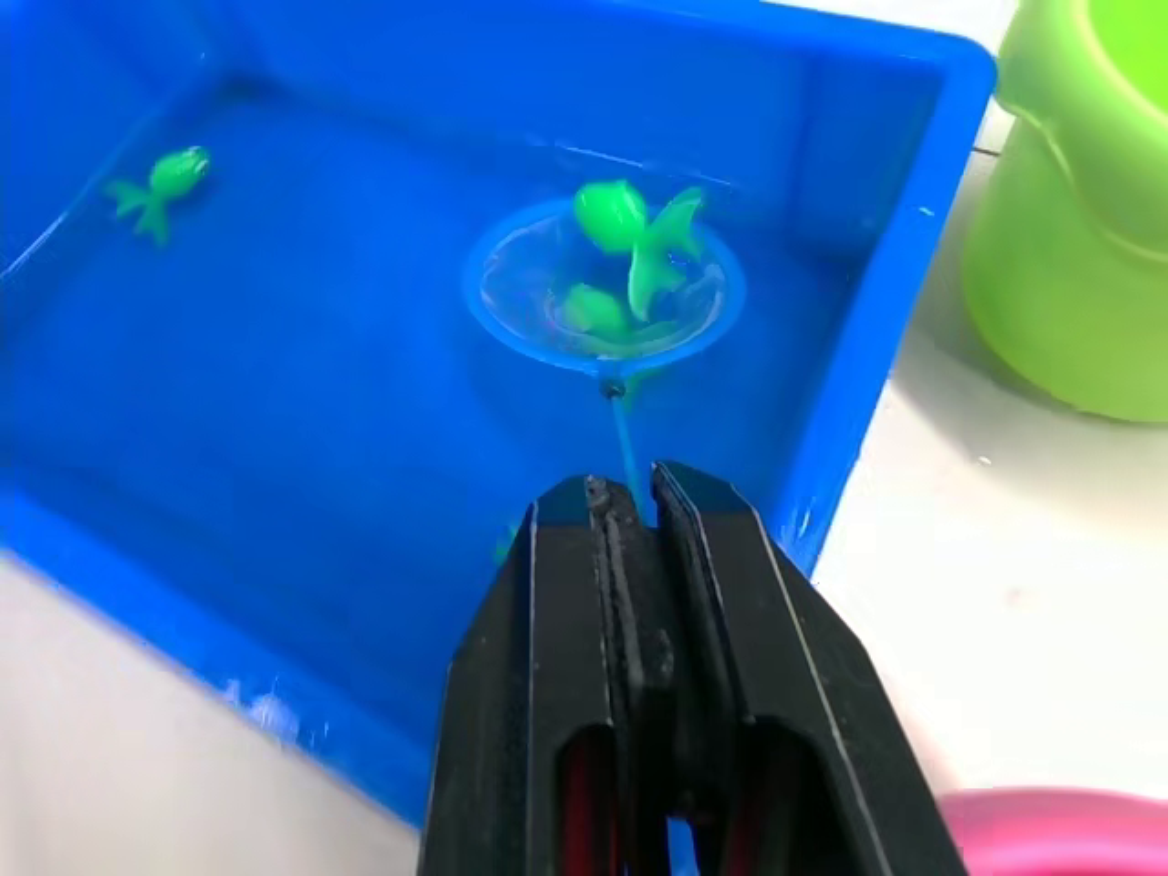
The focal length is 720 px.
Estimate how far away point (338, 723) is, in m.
0.106
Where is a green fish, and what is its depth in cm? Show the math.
Pixel: (632, 221)
Endpoints: (633, 314), (638, 192)
Apparent size = sqrt((638 - 633)^2 + (314 - 192)^2) = 122 px
Physical size: about 3.1 cm
Distance from the camera = focal length * physical size / apparent size = 720 * 3.1 / 122 = 18.3 cm
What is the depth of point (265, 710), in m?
0.110
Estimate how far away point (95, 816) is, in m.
0.181
